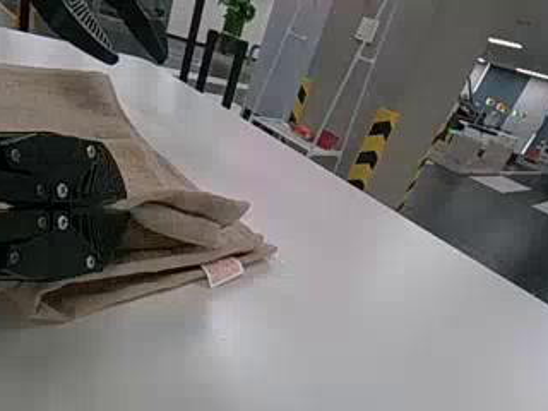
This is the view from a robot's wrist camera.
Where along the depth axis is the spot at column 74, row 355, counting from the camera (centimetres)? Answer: 16.6 centimetres
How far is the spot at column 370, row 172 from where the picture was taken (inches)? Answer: 89.9 inches
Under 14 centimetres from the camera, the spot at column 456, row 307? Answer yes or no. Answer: no
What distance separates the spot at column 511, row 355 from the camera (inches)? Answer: 11.2 inches
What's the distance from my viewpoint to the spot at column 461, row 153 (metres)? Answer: 6.567 metres
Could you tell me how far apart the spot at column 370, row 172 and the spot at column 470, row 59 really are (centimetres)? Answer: 99.1 centimetres
